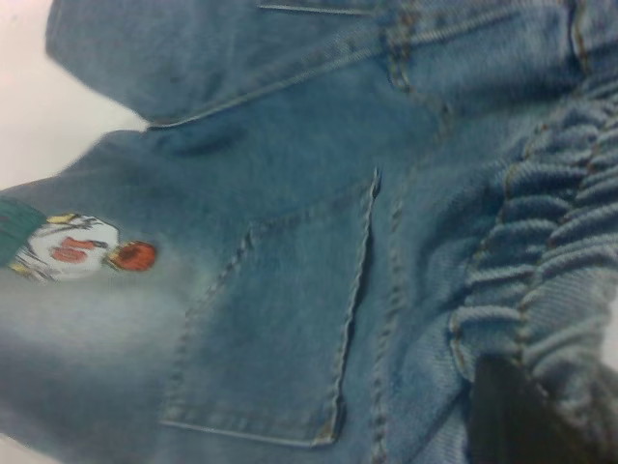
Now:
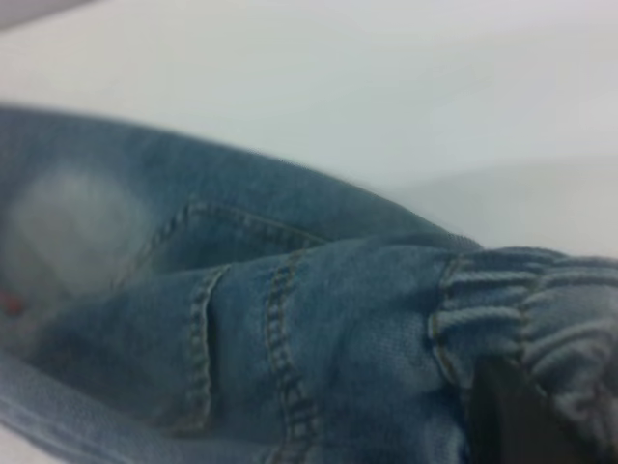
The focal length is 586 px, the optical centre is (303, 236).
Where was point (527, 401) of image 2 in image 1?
on the gripper
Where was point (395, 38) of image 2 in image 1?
out of view
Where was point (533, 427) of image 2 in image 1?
on the gripper
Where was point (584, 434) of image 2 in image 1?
on the gripper
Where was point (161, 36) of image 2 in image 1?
out of view
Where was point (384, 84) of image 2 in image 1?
out of view
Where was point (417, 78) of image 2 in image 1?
out of view
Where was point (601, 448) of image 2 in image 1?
on the gripper
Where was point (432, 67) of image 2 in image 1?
out of view
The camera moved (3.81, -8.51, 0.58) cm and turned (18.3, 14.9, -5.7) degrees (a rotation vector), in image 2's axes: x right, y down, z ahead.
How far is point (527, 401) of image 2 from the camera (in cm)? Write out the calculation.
Same point in image 1: it moves with the camera, so can't triangulate
Depth ≈ 10.1 cm
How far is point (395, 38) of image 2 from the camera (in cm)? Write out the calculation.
Same point in image 1: out of view, so can't triangulate
Depth ≈ 31.6 cm
